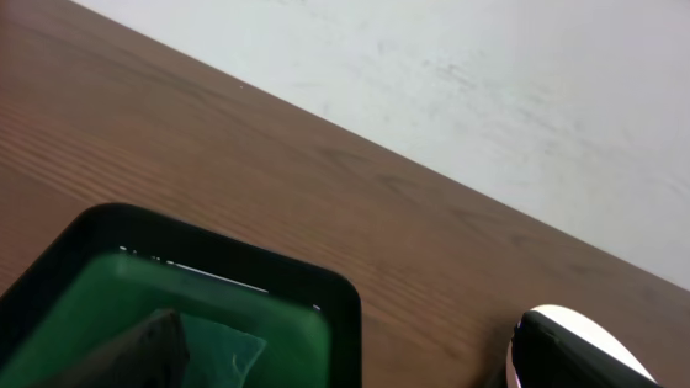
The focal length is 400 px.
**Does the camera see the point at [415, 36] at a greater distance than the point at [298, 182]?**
yes

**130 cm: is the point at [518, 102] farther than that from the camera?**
no

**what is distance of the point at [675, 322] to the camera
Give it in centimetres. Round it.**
56

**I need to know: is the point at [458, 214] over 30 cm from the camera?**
yes

